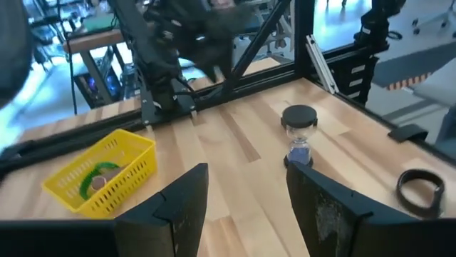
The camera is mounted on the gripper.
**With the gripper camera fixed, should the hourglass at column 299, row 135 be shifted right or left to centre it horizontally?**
left

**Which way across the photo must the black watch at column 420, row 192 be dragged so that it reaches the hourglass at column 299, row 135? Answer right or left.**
left

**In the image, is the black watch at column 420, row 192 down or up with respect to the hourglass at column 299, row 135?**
down

